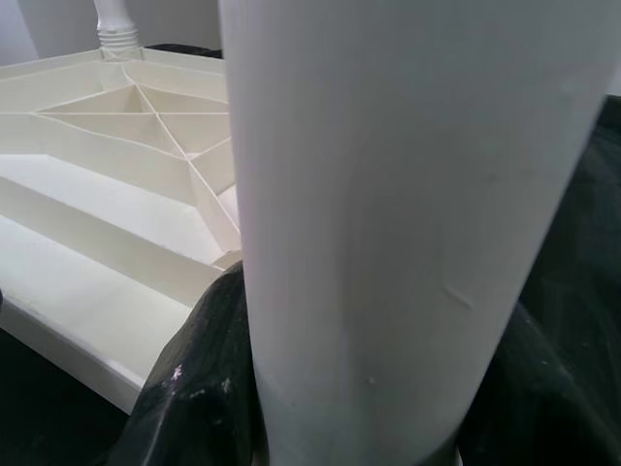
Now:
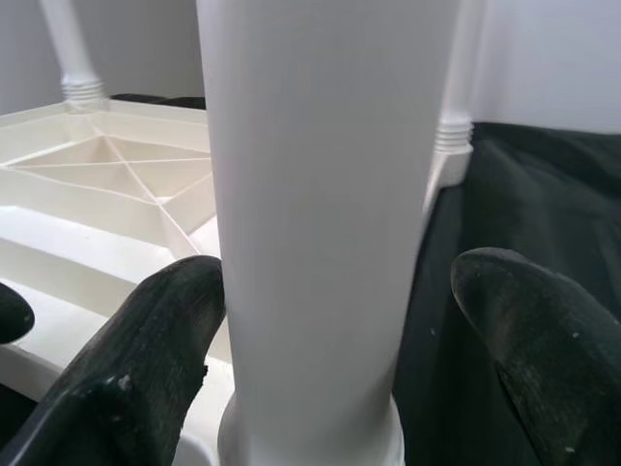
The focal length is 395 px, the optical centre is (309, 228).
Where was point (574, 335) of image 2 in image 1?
on the gripper
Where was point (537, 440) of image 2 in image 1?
on the gripper
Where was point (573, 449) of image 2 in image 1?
on the gripper
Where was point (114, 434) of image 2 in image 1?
on the gripper
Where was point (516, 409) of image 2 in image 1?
on the gripper
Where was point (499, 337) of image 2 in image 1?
on the gripper
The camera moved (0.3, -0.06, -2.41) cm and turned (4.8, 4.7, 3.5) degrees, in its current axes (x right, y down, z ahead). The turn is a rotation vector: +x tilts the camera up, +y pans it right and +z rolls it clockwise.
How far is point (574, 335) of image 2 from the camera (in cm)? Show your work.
In image 1: it moves with the camera, so can't triangulate
Depth ≈ 6.2 cm
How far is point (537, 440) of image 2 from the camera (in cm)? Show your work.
In image 1: it moves with the camera, so can't triangulate
Depth ≈ 6.7 cm
